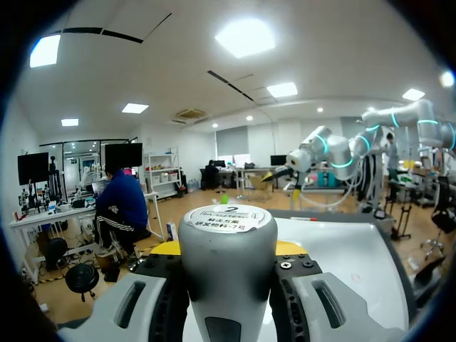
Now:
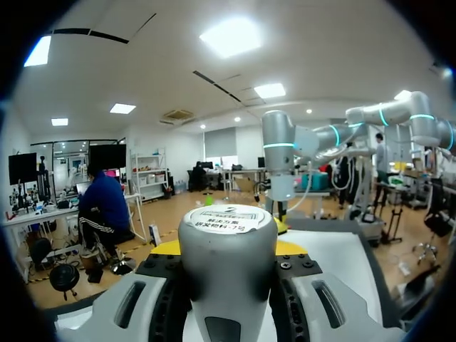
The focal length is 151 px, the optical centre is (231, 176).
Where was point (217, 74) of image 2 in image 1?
[231, 74]
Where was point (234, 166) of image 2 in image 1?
[246, 164]
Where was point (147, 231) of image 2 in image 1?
[165, 229]
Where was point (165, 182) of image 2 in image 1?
[178, 180]
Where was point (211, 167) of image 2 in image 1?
[223, 166]
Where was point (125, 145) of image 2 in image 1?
[140, 144]
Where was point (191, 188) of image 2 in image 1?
[203, 186]
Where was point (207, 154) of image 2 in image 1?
[219, 153]
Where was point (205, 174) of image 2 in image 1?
[218, 173]
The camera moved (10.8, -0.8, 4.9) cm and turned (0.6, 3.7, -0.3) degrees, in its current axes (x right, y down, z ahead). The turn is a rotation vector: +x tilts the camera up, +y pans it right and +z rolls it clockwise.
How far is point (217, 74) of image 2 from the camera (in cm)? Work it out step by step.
Match in image 1: (231, 74)
Lens distortion: too large to triangulate
Estimated depth ≈ 220.5 cm
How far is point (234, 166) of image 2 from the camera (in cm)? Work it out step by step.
Match in image 1: (246, 164)
Lens distortion: small
Corrected for the turn = (246, 164) rotated by (-0.6, -3.7, 0.3) degrees = (236, 166)
Disparity in x = 236 - 234 = 2 px, too small to triangulate
Estimated depth ≈ 560.0 cm
